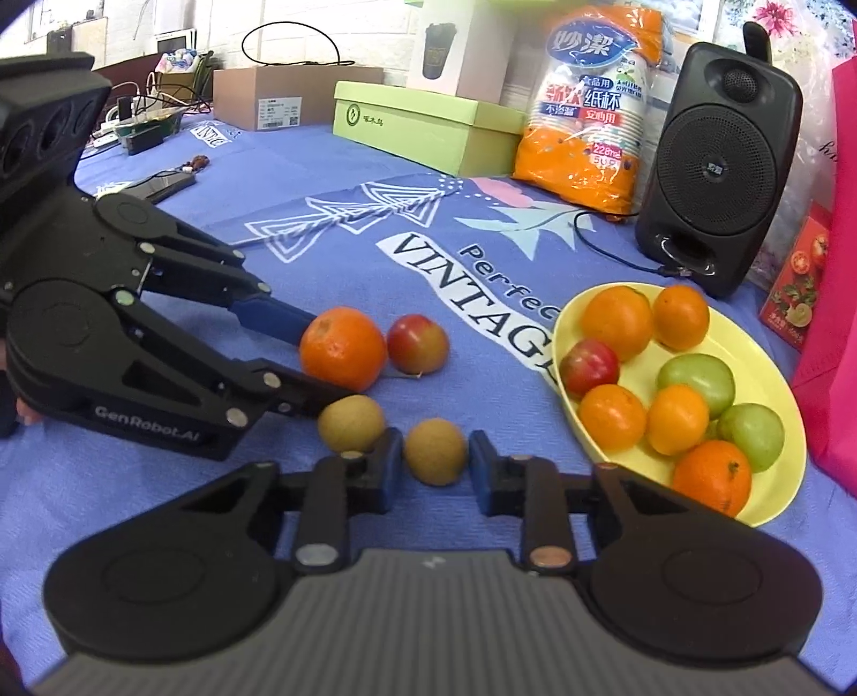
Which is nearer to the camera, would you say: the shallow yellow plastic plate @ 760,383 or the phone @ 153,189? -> The shallow yellow plastic plate is in front.
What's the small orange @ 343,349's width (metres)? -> It measures about 0.039 metres.
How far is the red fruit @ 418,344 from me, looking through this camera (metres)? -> About 0.194 metres.
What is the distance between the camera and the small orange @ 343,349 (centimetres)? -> 16.9 centimetres.
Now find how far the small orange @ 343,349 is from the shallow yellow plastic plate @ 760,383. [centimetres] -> Estimated: 27.1 centimetres.
